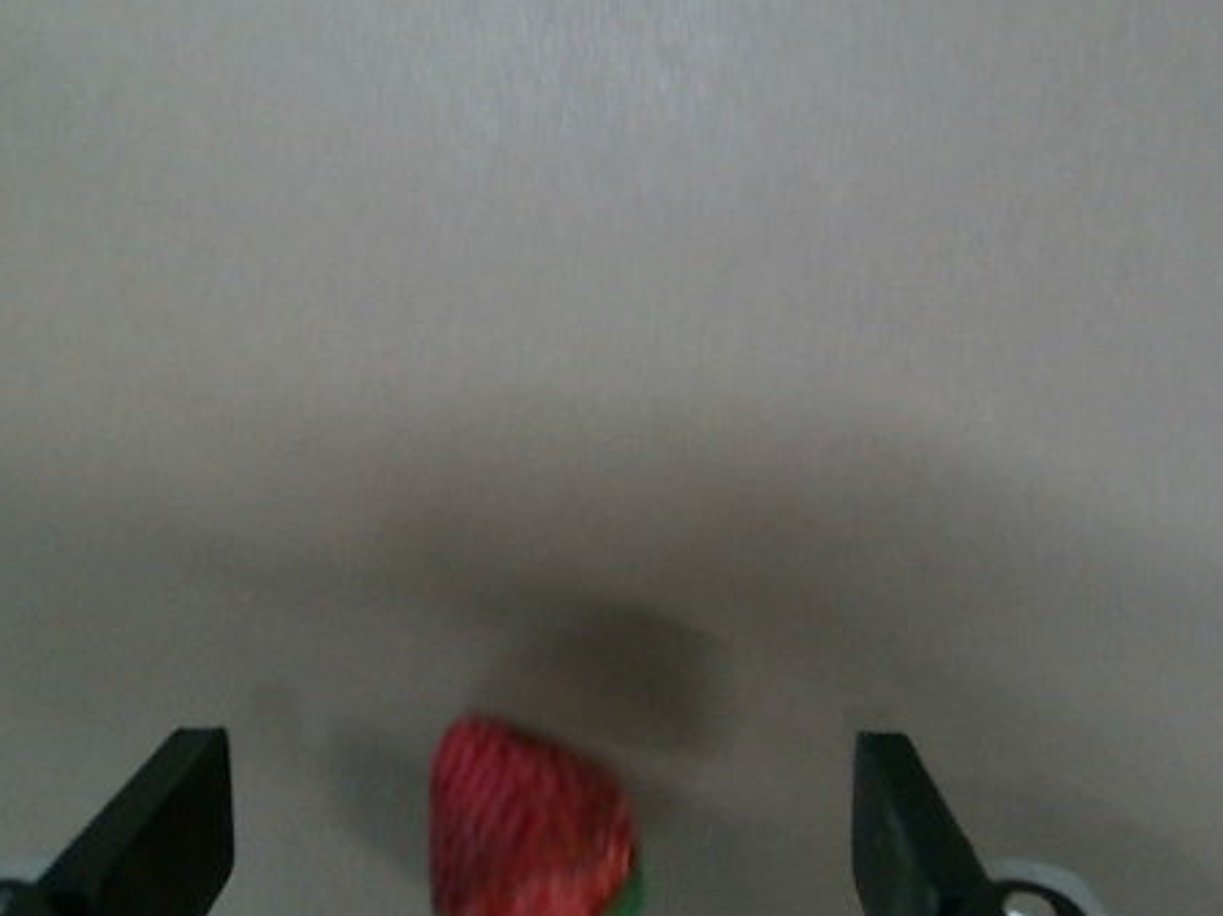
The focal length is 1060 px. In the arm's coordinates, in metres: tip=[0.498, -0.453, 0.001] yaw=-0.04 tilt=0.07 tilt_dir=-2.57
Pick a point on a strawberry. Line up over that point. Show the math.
Strawberry: at (528, 819)
Going straight down, the gripper lands at: (546, 752)
Error right in the image ≈ -0.003 m
Error up in the image ≈ -0.008 m
Image right, in the arm's axes = (cos(yaw), sin(yaw)) = (cos(-0.04), sin(-0.04)) = (0.999, -0.040)
Image up, in the arm's axes = (-sin(yaw), cos(yaw)) = (0.040, 0.999)
Move = error right * image right + error up * image up = -0.003 * (0.999, -0.040) + (-0.008) * (0.040, 0.999) = (-0.003, -0.008) m
Target = tip + move = (0.498, -0.453) + (-0.003, -0.008) = (0.495, -0.461) m
Length of the move = sqrt((-0.003)^2 + (-0.008)^2) = 0.009 m
Lined up already (within 0.02 m)? 0.009 < 0.02, so yes
